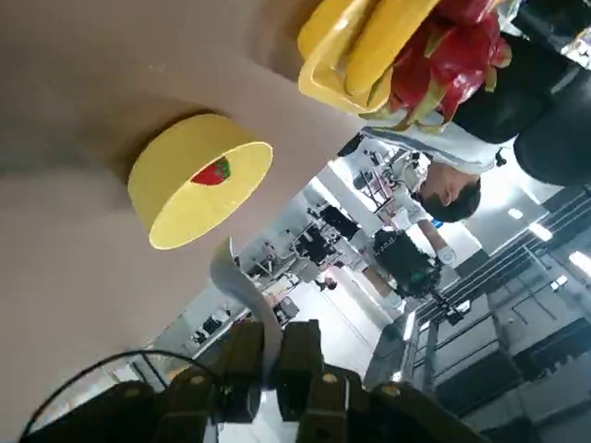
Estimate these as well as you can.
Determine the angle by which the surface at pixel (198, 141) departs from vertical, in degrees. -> ~17°
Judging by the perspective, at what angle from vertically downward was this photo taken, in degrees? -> ~81°
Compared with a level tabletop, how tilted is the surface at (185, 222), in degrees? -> ~54°
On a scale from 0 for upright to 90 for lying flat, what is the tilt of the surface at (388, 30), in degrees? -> ~15°
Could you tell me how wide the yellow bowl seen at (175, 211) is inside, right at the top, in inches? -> ~4 inches
